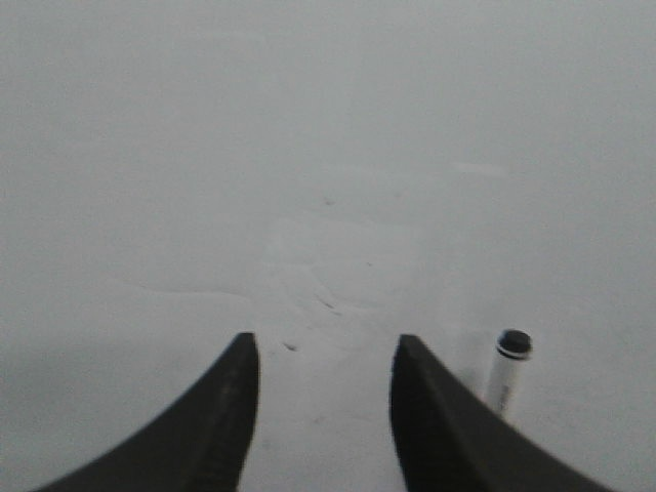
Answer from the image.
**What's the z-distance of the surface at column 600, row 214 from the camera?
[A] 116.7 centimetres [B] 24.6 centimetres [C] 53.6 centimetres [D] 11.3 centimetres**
B

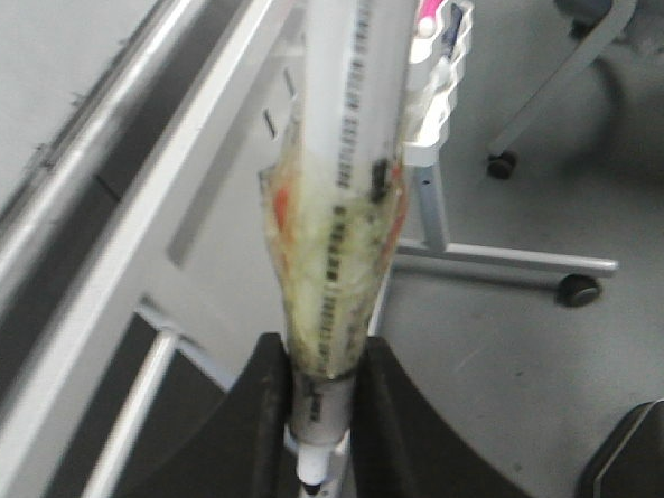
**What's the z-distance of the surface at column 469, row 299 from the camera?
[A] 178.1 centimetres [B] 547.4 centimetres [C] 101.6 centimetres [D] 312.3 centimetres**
C

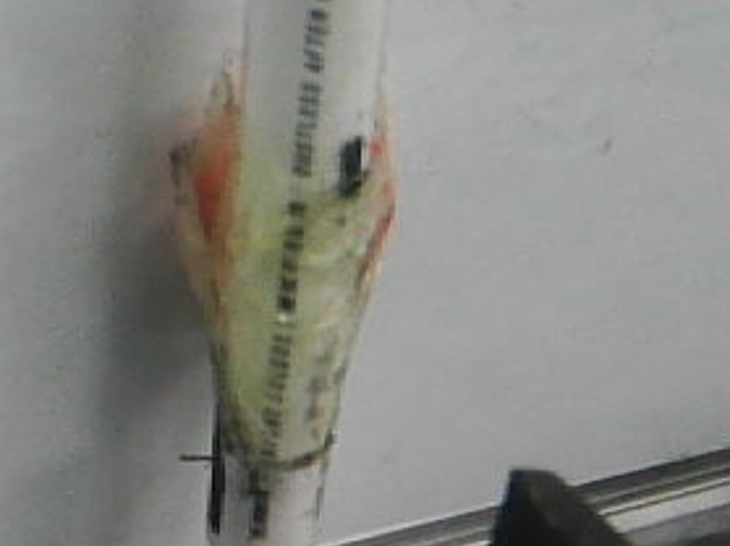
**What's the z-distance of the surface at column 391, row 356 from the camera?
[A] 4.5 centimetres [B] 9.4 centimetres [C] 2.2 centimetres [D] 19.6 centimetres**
D

